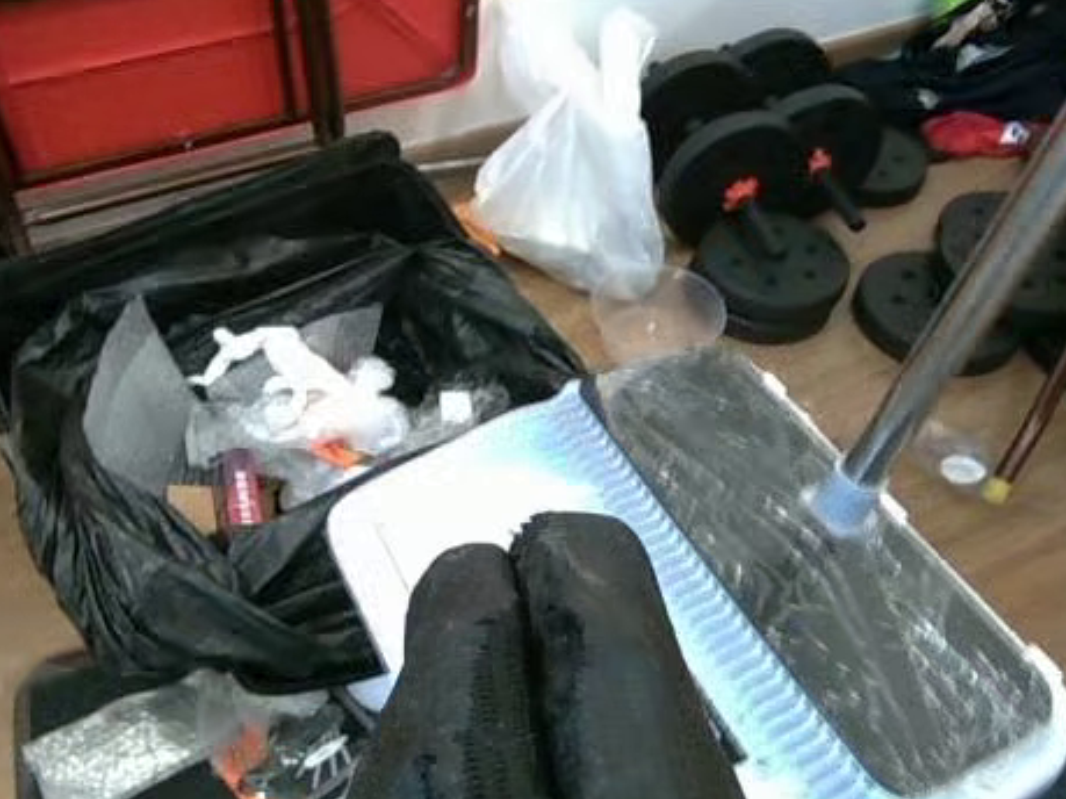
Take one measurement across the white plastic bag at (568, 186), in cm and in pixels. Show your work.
Real size: about 31.8 cm
Edge pixels: (568, 36), (568, 282)
Size in pixels = 282 - 36 = 246 px
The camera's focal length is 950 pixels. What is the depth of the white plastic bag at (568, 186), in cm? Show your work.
Distance from the camera = focal length * real size / size in pixels = 950 * 31.8 / 246 = 122.8 cm
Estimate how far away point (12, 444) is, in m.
0.774
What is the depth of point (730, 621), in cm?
41.6
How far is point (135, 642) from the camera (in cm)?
71.8
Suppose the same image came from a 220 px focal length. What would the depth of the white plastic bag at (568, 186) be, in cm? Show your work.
Distance from the camera = focal length * real size / size in pixels = 220 * 31.8 / 246 = 28.4 cm
